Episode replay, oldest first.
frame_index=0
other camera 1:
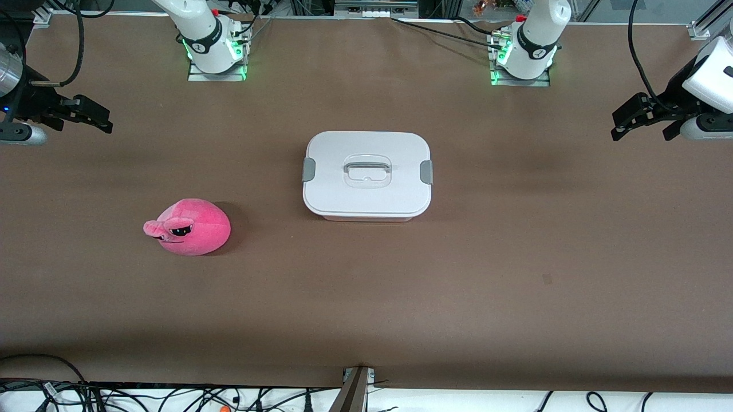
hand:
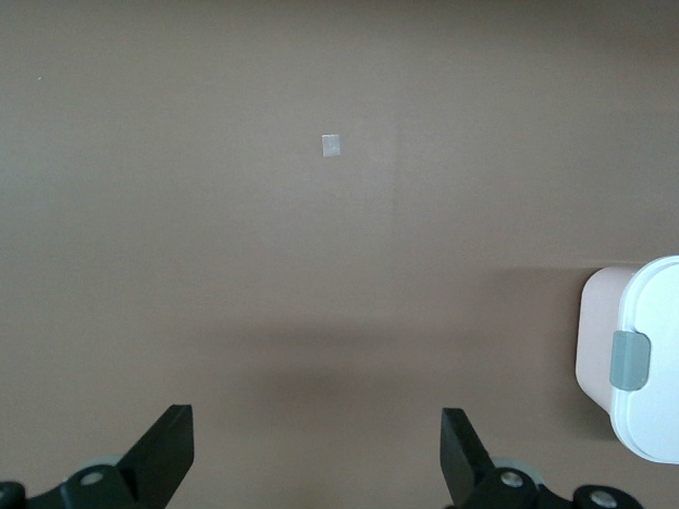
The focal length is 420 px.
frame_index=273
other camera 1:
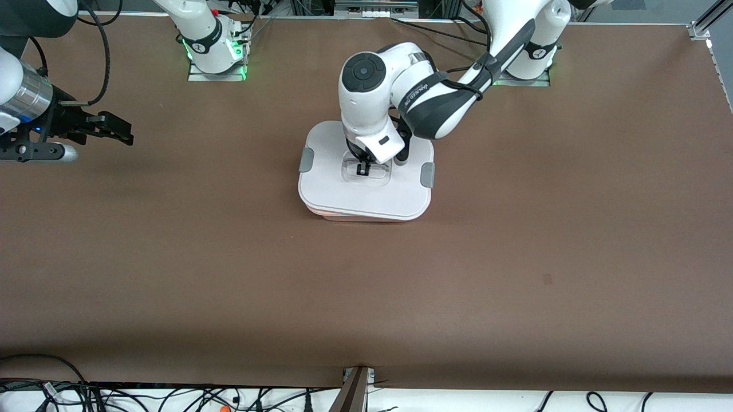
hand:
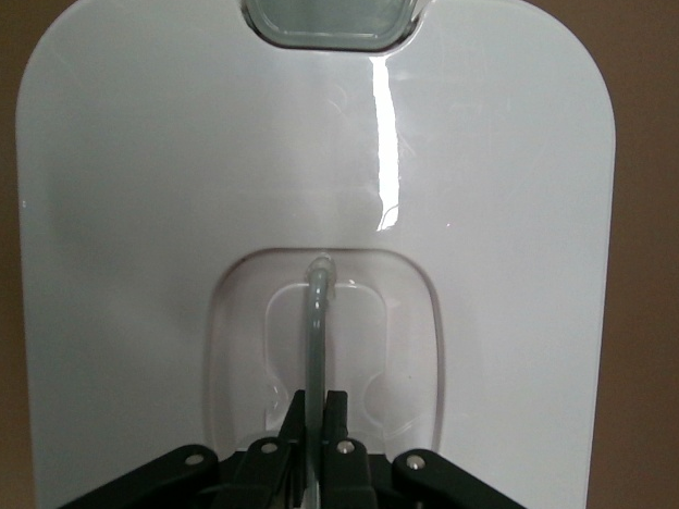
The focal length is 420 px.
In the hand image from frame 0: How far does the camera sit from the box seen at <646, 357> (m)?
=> 0.460 meters
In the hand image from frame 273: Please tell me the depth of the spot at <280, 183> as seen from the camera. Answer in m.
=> 0.170 meters
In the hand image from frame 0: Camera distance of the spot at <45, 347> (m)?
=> 0.632 meters
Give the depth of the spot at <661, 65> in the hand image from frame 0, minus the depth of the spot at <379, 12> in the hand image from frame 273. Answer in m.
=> 0.411 meters
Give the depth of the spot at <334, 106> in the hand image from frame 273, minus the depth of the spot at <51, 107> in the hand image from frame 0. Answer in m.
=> -0.429 meters
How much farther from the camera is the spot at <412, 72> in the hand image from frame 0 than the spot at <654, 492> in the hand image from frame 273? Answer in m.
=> 0.241 meters
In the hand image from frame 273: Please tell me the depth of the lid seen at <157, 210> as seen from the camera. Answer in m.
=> 0.171 meters
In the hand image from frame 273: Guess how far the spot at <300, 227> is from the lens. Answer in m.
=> 0.173 meters
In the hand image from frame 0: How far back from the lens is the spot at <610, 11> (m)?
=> 0.567 meters
